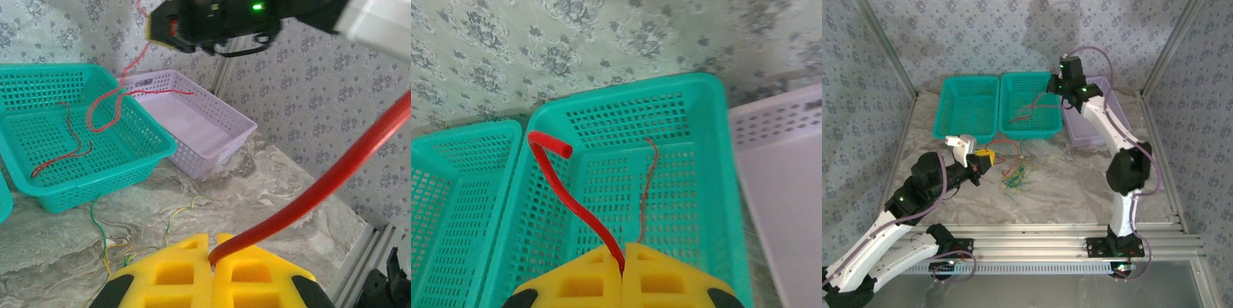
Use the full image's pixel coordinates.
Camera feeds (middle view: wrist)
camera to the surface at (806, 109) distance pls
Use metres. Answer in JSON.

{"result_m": 0.309}

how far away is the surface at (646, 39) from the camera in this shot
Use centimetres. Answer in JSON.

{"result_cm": 29.9}

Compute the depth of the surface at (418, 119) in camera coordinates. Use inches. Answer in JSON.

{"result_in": 19.3}

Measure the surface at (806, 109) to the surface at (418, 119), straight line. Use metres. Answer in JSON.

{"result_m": 0.599}

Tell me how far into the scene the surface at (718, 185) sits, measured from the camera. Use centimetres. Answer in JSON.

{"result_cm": 27.3}

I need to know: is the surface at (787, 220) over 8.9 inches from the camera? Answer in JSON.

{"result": true}

